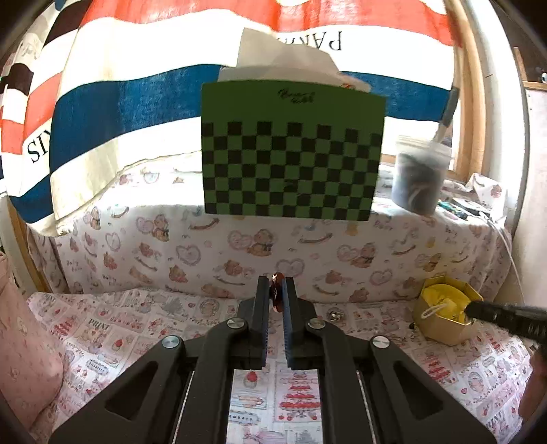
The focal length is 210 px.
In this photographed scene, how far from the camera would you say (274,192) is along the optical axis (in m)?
0.195

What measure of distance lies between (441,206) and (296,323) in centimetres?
36.1

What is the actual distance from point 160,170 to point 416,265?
43.9 cm

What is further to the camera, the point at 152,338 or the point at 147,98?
the point at 152,338

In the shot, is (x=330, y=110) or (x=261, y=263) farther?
(x=261, y=263)

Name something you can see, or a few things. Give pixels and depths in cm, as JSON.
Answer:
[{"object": "green checkerboard card", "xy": [291, 154], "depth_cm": 17.8}, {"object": "plastic tub", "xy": [419, 178], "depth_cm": 22.4}, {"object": "striped towel", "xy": [120, 102], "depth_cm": 14.7}]

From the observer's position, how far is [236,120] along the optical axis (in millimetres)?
164

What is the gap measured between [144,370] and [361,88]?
24.8cm

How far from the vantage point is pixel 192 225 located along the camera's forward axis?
0.238 metres

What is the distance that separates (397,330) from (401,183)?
0.672 feet

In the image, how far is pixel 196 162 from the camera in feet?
1.029

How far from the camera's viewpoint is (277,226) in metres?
0.235

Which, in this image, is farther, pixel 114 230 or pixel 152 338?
pixel 114 230

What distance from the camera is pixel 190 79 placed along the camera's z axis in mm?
171

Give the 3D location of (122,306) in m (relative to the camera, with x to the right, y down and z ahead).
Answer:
(-0.228, 0.120, 0.245)

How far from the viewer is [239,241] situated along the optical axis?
9.59 inches

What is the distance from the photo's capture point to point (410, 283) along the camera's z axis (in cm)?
26.7

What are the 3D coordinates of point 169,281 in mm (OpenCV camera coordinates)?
(-150, 78, 275)
